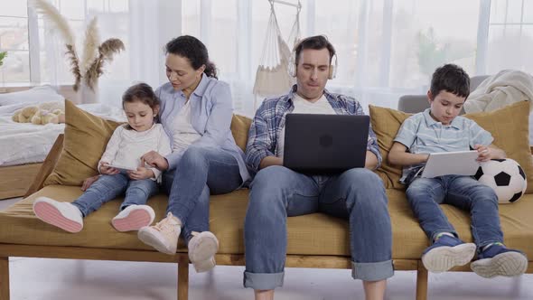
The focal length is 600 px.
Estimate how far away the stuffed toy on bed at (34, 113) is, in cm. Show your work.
Endpoints: (11, 116), (64, 112)
Real span ≈ 36.1 cm
Span in the image = sqrt((64 - 11)^2 + (116 - 112)^2) = 53 px
Distance = focal length * real span / span in the image = 600 * 36.1 / 53 = 408.7 cm
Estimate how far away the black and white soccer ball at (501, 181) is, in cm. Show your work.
Endpoints: (475, 178), (526, 178)
Real span ≈ 18.9 cm
Span in the image = 526 - 475 = 51 px
Distance = focal length * real span / span in the image = 600 * 18.9 / 51 = 222.4 cm
